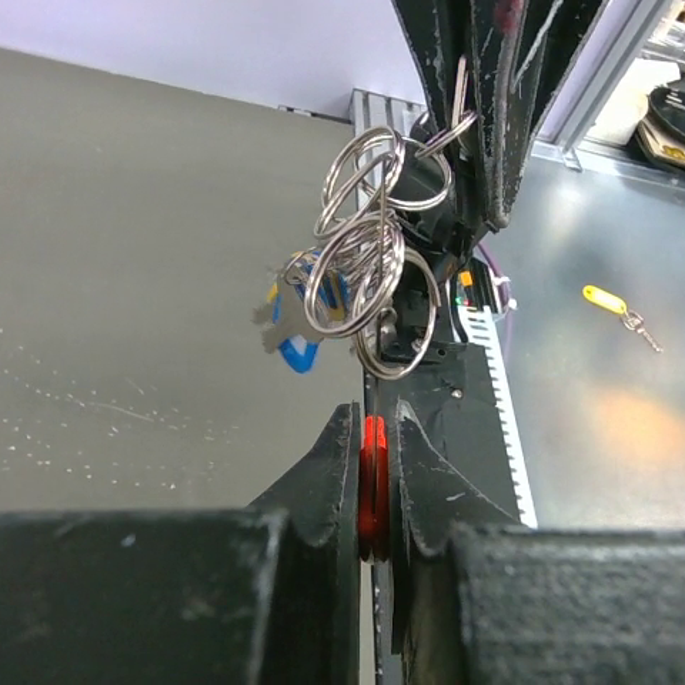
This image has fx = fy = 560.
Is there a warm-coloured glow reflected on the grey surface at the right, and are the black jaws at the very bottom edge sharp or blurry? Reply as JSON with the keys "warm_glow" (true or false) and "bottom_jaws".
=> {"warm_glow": true, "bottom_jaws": "blurry"}
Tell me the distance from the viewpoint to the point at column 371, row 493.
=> 92 mm
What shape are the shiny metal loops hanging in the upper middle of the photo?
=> They are round rings.
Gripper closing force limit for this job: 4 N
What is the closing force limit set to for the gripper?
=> 4 N
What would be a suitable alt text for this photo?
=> A robot gripper holds a red item near a bunch of metal rings and keys, with a yellow-tagged key lying on a grey surface.
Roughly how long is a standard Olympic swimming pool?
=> A standard Olympic swimming pool is 50 metres long.
